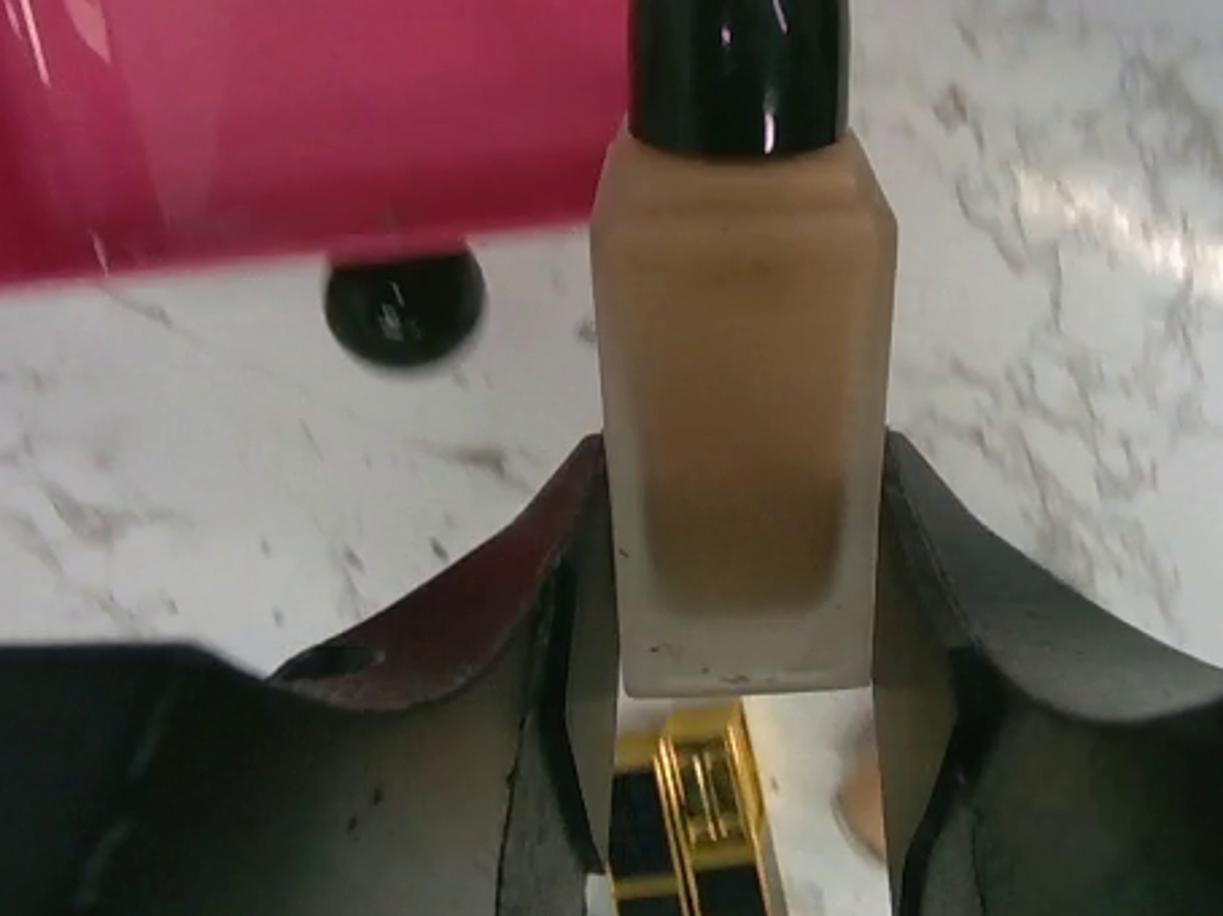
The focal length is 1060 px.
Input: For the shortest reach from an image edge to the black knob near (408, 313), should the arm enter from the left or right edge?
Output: left
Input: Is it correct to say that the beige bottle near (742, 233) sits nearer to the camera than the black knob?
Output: yes
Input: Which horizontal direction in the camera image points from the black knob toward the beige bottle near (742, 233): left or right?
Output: right
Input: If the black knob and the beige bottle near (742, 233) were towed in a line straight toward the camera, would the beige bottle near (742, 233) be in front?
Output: yes
